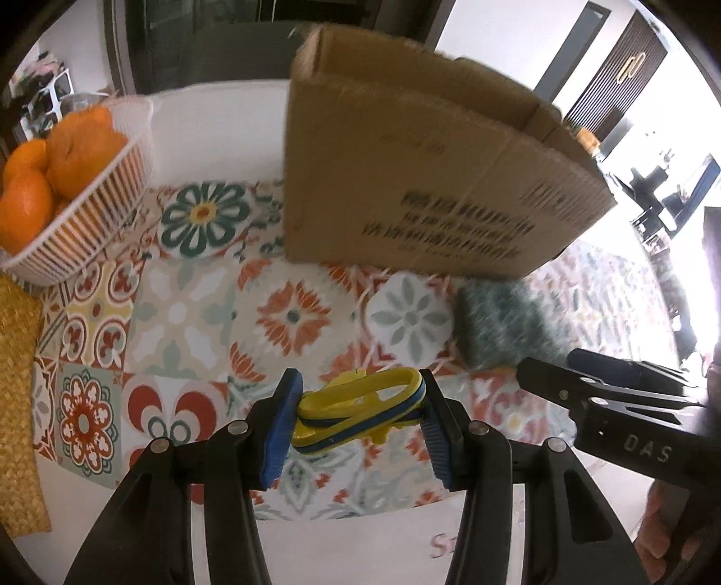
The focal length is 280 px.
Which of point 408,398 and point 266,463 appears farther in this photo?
point 408,398

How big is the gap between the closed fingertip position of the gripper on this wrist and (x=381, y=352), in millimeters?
77

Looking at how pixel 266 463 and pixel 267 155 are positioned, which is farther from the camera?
pixel 267 155

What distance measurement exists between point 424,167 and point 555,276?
10.81 inches

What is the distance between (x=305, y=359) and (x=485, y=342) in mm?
136

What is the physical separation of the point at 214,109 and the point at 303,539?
0.510 metres

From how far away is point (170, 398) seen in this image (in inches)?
6.19

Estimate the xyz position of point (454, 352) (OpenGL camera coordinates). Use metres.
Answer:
(0.080, -0.038, -0.217)

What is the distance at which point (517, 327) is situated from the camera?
20.8 centimetres

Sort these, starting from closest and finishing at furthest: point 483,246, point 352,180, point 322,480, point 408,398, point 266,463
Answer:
point 266,463, point 408,398, point 352,180, point 322,480, point 483,246

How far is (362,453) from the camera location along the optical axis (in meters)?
0.173

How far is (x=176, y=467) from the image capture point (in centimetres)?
5.7

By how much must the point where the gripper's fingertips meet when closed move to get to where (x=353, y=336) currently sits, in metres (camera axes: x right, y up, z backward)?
(-0.002, 0.012, -0.074)

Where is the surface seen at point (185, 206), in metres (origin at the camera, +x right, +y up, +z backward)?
(-0.167, 0.097, -0.219)

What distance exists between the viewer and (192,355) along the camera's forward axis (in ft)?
0.569

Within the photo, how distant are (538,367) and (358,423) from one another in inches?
3.85

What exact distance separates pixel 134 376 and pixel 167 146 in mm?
282

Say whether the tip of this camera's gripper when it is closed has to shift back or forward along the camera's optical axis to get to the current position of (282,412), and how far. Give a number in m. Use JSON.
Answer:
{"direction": "back", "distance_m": 0.046}

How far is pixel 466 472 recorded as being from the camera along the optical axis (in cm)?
6.0

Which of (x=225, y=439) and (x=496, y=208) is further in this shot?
(x=496, y=208)

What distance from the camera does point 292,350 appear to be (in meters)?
0.192

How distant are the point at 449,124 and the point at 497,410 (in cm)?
21.6

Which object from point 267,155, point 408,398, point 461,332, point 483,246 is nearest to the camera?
point 408,398

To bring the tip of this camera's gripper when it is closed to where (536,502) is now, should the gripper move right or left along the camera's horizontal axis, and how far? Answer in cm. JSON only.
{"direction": "right", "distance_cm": 4.8}

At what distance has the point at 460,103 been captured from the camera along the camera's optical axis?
0.202 metres

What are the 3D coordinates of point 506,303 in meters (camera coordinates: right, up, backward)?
(0.129, 0.003, -0.215)

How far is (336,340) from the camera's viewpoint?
0.660ft
